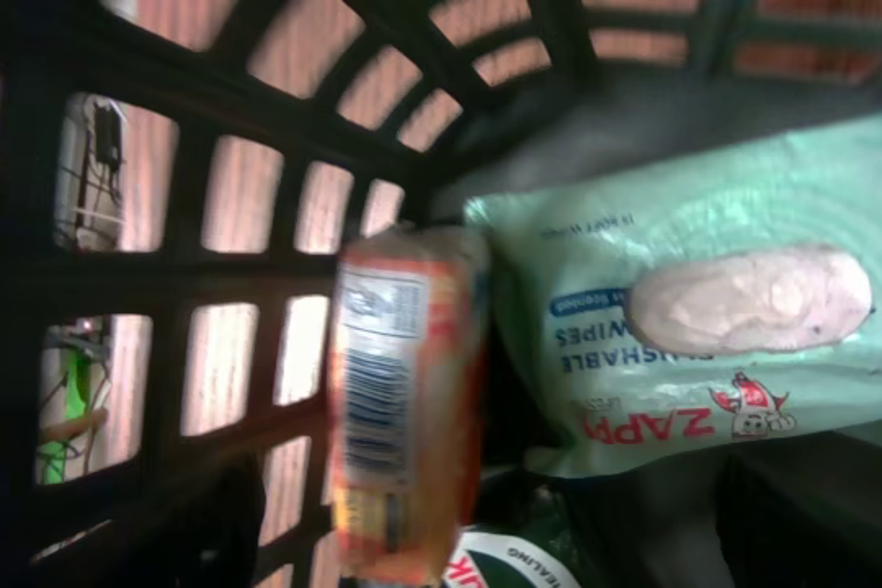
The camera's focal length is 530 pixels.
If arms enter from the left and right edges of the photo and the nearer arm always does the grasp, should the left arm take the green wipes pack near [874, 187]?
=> no
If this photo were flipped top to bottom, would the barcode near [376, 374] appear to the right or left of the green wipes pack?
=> left
